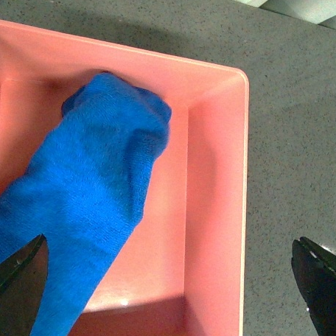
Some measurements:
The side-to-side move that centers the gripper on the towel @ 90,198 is 52 millimetres to the left.
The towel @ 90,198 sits 255 millimetres from the camera.
